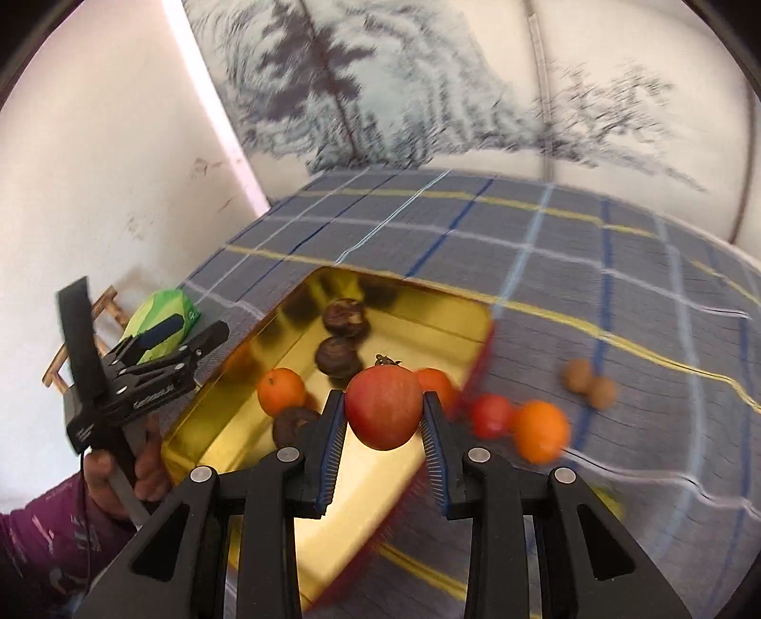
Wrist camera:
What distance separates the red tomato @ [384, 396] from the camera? 0.105 m
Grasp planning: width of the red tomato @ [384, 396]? 0.029 m
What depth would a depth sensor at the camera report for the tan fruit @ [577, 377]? 0.172 m
